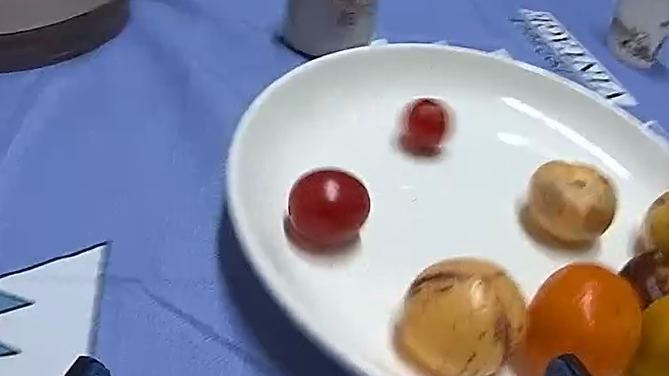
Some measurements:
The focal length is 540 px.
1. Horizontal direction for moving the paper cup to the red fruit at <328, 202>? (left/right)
left
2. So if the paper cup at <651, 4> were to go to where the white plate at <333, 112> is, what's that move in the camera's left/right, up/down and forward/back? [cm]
left by 29.2 / down by 13.5 / back by 12.2
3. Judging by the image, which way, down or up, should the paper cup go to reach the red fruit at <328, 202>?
down
